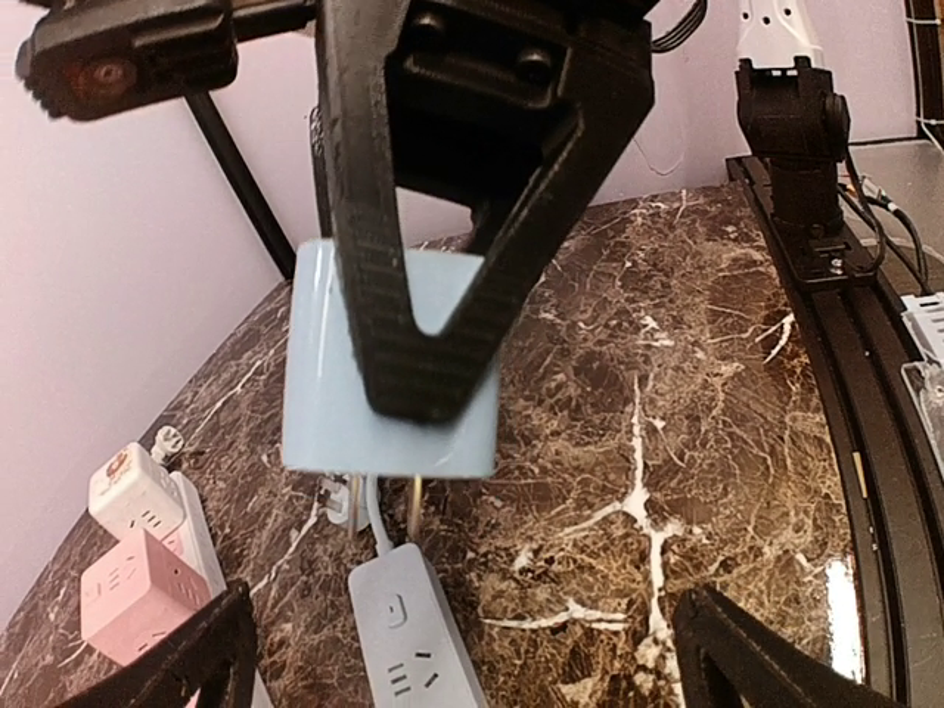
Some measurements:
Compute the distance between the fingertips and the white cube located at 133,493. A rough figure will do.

32 centimetres

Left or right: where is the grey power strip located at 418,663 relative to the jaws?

Left

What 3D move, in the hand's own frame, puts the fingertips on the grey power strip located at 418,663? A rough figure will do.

2 centimetres left, 11 centimetres down, 6 centimetres forward

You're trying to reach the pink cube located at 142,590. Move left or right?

Left

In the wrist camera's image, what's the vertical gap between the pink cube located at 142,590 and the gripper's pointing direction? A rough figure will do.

10 centimetres down

